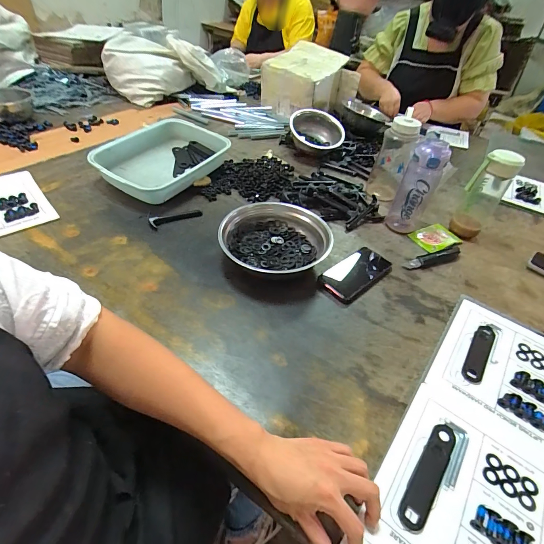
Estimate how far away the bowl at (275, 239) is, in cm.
64.0
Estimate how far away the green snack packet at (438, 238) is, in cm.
76.7
